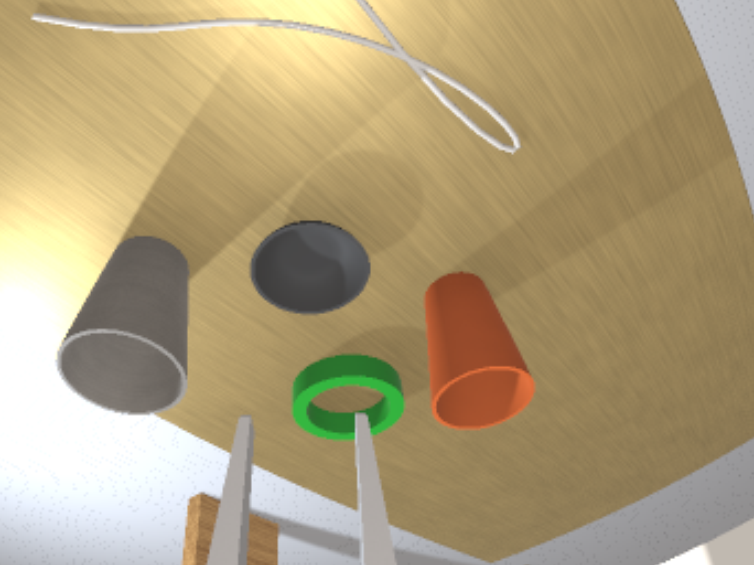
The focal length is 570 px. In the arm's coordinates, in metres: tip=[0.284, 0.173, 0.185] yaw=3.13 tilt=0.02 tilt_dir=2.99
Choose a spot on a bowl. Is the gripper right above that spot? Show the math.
Bowl: at (309, 268)
Going straight down, the gripper lands at: (300, 54)
Offset right in the image ≈ -0.001 m
Offset up in the image ≈ -0.160 m
Image right, in the arm's axes = (cos(yaw), sin(yaw)) = (cos(3.13), sin(3.13)) = (-1.000, 0.012)
Image up, in the arm's axes = (-sin(yaw), cos(yaw)) = (-0.012, -1.000)
Move = offset right × image right + offset up × image up = -0.001 × (-1.000, 0.012) + (-0.160) × (-0.012, -1.000) = (0.003, 0.160) m
Goal = tip + move = (0.284, 0.173) + (0.003, 0.160) = (0.287, 0.333) m
Length of the move = √(0.003² + 0.160²) = 0.160 m
Lined up (within 0.02 m)? 0.160 ≥ 0.02, so no
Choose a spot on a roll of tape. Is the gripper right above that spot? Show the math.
Roll of tape: at (347, 374)
Going straight down, the gripper lands at: (300, 54)
Offset right in the image ≈ 0.025 m
Offset up in the image ≈ -0.263 m
Image right, in the arm's axes = (cos(yaw), sin(yaw)) = (cos(3.13), sin(3.13)) = (-1.000, 0.012)
Image up, in the arm's axes = (-sin(yaw), cos(yaw)) = (-0.012, -1.000)
Move = offset right × image right + offset up × image up = 0.025 × (-1.000, 0.012) + (-0.263) × (-0.012, -1.000) = (-0.022, 0.263) m
Goal = tip + move = (0.284, 0.173) + (-0.022, 0.263) = (0.262, 0.436) m
Length of the move = √((-0.022)² + 0.263²) = 0.264 m
Lined up (within 0.02 m)? 0.264 ≥ 0.02, so no
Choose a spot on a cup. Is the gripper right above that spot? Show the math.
Cup: at (139, 310)
Going straight down, the gripper lands at: (300, 54)
Offset right in the image ≈ -0.104 m
Offset up in the image ≈ -0.120 m
Image right, in the arm's axes = (cos(yaw), sin(yaw)) = (cos(3.13), sin(3.13)) = (-1.000, 0.012)
Image up, in the arm's axes = (-sin(yaw), cos(yaw)) = (-0.012, -1.000)
Move = offset right × image right + offset up × image up = -0.104 × (-1.000, 0.012) + (-0.120) × (-0.012, -1.000) = (0.105, 0.119) m
Goal = tip + move = (0.284, 0.173) + (0.105, 0.119) = (0.389, 0.292) m
Length of the move = √(0.105² + 0.119²) = 0.159 m
Lined up (within 0.02 m)? 0.159 ≥ 0.02, so no
